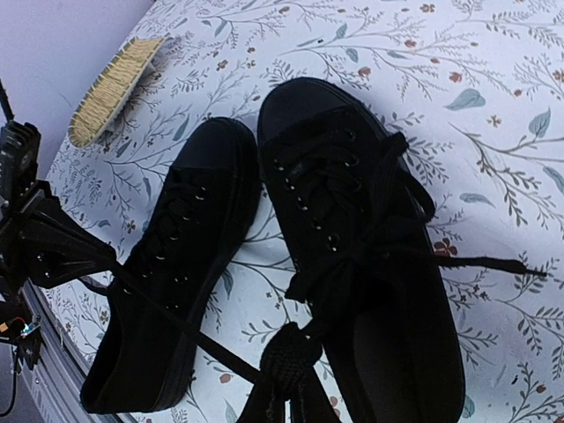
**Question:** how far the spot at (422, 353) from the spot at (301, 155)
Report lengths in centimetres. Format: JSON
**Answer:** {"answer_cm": 12.3}

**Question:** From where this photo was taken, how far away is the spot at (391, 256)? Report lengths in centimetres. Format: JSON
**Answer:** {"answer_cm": 11.6}

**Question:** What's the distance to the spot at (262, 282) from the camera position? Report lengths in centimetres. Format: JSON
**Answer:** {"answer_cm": 20.8}

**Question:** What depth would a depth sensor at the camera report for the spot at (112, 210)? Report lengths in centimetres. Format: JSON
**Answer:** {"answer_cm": 31.7}

